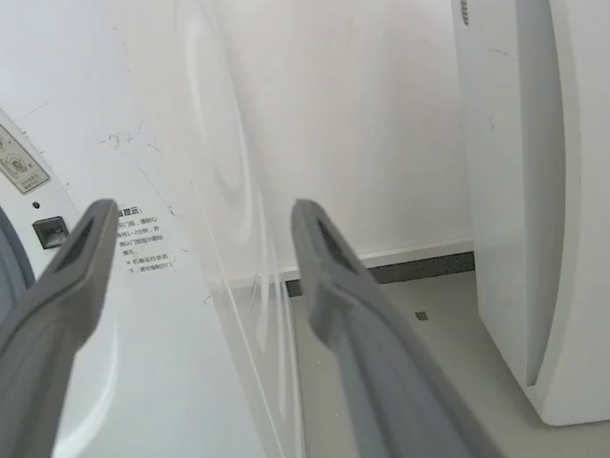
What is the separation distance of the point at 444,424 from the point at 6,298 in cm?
32.7

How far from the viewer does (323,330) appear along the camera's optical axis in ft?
0.307

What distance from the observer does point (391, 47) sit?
2.332 ft

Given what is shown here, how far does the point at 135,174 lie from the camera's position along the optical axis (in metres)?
0.240

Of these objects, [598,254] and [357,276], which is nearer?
[357,276]

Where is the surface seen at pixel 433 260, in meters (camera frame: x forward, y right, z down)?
(0.917, 0.233, 0.056)

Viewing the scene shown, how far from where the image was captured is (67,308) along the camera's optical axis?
0.074 m

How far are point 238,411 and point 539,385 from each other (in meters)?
0.444

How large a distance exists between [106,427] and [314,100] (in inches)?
22.58

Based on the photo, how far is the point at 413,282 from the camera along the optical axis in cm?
93.6

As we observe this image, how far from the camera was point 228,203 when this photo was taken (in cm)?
43.3

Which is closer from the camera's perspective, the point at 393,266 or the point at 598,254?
the point at 598,254

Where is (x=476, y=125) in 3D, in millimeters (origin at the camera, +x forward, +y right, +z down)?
(579, 201, -127)

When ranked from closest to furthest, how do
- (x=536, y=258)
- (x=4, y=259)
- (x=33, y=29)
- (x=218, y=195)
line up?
(x=33, y=29) → (x=4, y=259) → (x=218, y=195) → (x=536, y=258)

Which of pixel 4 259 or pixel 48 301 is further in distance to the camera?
pixel 4 259

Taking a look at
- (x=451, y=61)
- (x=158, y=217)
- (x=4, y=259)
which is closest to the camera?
(x=158, y=217)

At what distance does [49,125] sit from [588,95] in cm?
42.0

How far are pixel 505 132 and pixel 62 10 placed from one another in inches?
17.90

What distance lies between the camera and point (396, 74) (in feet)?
2.402

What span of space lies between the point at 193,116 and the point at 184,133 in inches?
2.31

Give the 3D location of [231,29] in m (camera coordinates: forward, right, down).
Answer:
(0.670, -0.113, -0.318)

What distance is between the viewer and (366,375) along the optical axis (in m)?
0.079

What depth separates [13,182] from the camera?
25.6 cm
